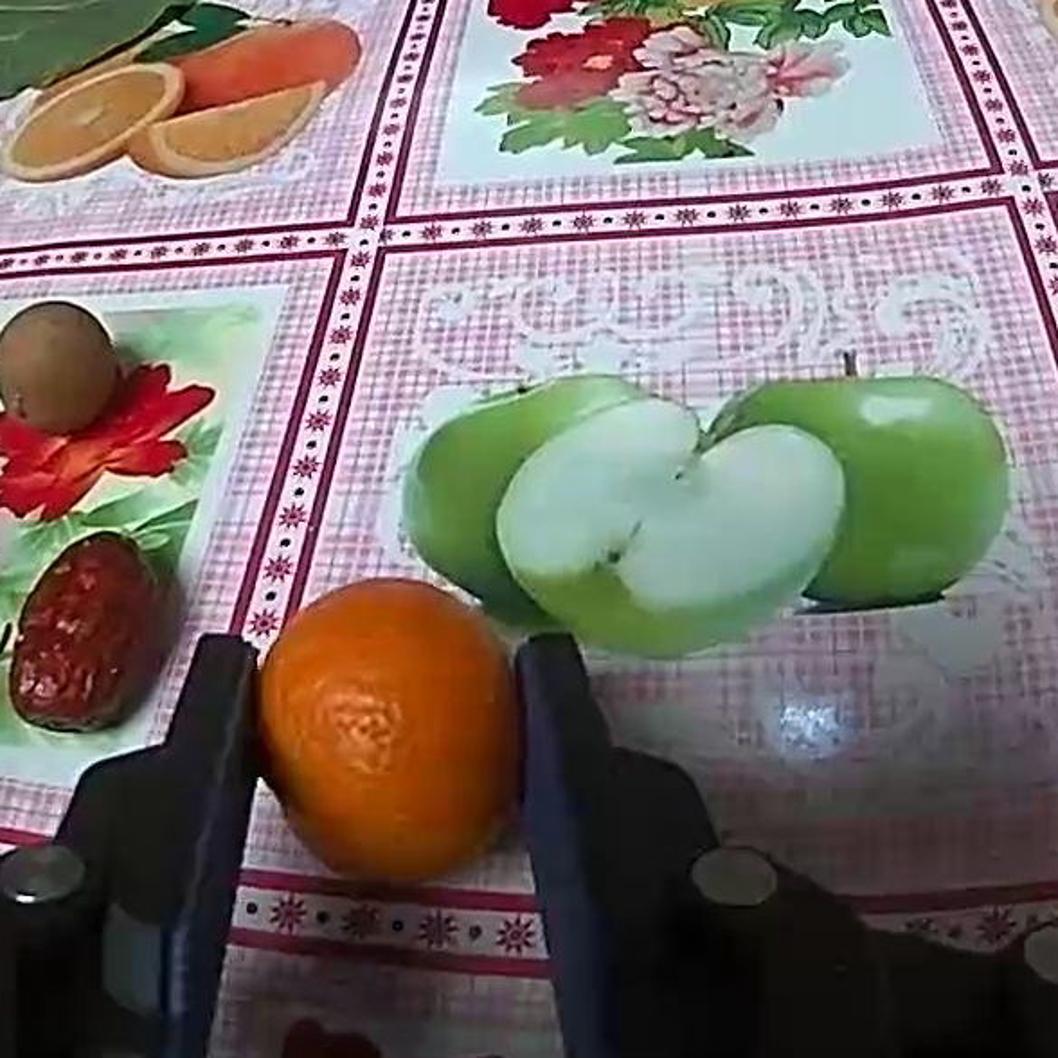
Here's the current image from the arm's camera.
**Question:** Which way should the red date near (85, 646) slide to get closer to the centre of the photo, right or left?
A) left
B) right
**Answer:** B

**Question:** After a left-right flip of the image, is the red date to the right or left of the orange near (385, 695)?
A) right
B) left
**Answer:** A

